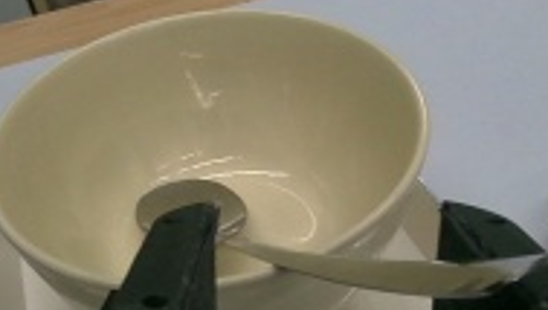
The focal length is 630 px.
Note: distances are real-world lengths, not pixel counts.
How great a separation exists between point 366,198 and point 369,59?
0.141ft

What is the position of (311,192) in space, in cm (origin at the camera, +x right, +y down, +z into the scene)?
(1.4, 1.4, 22.8)

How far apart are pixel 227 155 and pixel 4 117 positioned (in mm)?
83

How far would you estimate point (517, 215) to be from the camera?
8.99 inches

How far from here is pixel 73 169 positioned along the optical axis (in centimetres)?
20.5

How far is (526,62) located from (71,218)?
22.0 centimetres

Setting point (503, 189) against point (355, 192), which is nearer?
point (355, 192)

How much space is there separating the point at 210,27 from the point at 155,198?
0.204 ft

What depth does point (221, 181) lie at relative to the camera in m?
0.235

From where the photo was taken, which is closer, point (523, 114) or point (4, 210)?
point (4, 210)

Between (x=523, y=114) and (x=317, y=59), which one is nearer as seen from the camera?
(x=317, y=59)

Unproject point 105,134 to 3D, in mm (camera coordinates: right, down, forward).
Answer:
(-57, -7, 215)

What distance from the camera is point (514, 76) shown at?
29.4cm

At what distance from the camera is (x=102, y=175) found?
0.215 m

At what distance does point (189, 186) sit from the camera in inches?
8.99

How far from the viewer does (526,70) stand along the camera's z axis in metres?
0.296

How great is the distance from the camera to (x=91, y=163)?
21.1 centimetres
